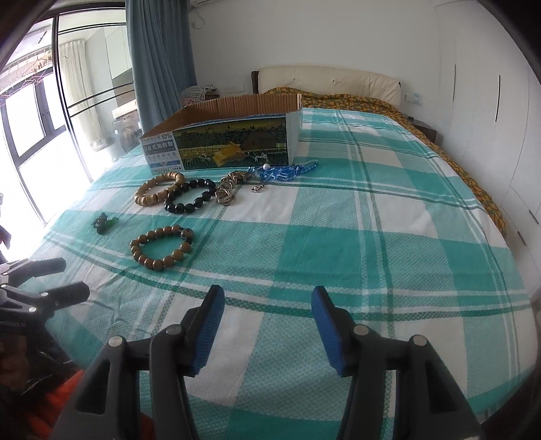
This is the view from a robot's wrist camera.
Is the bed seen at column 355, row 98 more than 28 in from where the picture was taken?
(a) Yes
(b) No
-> (a)
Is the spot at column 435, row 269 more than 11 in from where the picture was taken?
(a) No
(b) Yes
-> (a)
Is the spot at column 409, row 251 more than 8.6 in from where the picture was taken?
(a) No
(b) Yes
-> (a)
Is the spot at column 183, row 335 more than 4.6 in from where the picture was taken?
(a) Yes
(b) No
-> (b)
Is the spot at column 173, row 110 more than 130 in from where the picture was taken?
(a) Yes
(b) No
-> (b)
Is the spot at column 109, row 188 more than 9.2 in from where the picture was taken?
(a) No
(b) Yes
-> (b)
